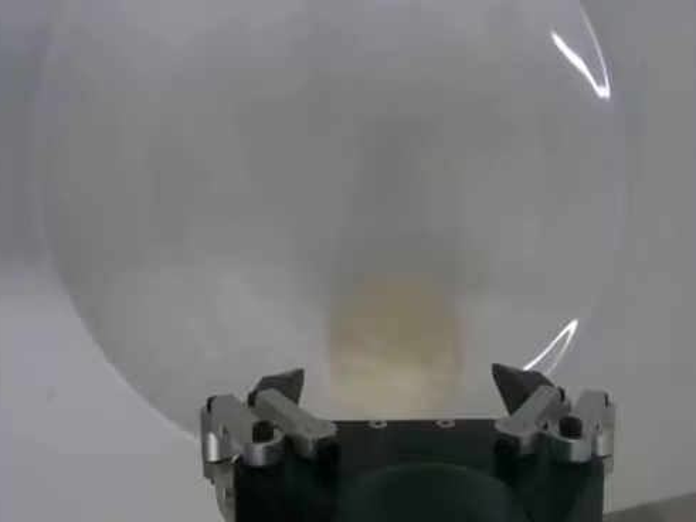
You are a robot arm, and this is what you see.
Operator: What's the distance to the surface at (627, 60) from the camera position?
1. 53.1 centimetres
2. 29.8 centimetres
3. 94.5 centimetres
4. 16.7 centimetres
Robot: 2.
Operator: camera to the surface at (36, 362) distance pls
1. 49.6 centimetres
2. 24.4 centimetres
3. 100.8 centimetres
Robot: 2.
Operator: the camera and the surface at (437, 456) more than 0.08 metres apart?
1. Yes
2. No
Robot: 1.
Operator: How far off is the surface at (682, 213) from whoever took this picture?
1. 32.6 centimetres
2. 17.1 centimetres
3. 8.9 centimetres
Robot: 1.
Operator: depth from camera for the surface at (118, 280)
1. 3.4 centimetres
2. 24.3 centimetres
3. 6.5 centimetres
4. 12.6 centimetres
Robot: 2.
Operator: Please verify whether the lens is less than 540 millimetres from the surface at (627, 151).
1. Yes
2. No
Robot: 1.
